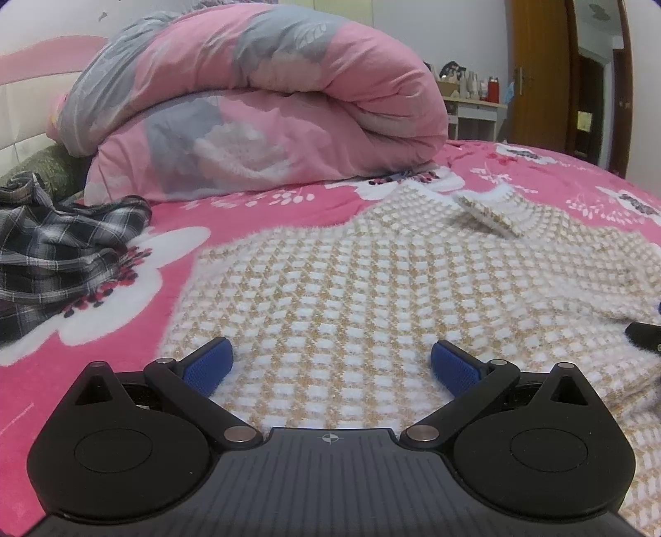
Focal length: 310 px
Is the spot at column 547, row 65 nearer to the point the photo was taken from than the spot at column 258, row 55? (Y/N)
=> N
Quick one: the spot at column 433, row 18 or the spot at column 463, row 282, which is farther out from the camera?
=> the spot at column 433, row 18
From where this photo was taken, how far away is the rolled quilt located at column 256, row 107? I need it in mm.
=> 402 mm
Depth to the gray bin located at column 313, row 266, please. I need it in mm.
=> I can't tell, because I don't see any gray bin.
